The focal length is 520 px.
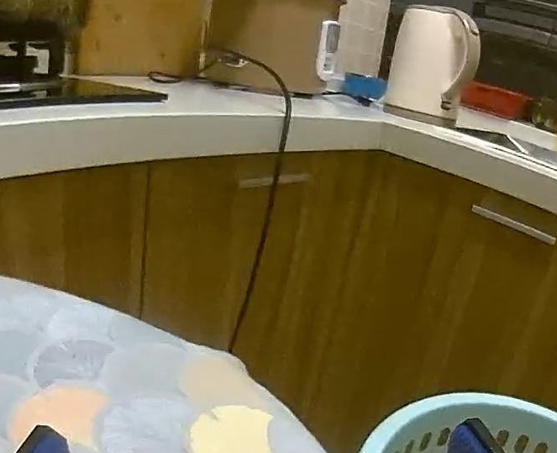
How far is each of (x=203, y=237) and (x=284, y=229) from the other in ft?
0.52

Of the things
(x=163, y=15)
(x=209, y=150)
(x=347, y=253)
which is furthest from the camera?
(x=163, y=15)

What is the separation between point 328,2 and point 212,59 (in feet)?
0.82

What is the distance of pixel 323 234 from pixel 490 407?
1.565 ft

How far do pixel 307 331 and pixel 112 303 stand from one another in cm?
42.8

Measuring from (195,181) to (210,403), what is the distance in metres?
0.36

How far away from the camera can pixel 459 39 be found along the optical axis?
0.90 metres

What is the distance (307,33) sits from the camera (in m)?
0.92

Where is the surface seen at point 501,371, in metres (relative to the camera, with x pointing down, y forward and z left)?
(0.222, 0.750, -0.361)

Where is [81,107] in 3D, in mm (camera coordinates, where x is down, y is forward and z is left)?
(-128, 505, 203)

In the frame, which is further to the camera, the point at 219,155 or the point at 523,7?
the point at 523,7

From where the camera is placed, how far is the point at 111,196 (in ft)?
1.69

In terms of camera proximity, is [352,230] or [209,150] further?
[352,230]

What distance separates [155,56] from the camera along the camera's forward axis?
42.10 inches

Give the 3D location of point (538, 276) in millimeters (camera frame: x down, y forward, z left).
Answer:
(65, 697, -388)

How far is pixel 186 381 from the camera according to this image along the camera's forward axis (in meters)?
0.28

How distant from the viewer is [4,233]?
17.08 inches

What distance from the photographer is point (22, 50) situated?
640mm

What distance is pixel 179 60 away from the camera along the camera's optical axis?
3.680 feet

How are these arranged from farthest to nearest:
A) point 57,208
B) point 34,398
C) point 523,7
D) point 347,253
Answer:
point 523,7, point 347,253, point 57,208, point 34,398

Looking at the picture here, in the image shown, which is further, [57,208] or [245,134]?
[245,134]

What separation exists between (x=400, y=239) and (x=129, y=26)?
694 mm

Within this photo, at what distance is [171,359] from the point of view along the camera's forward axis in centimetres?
30.0
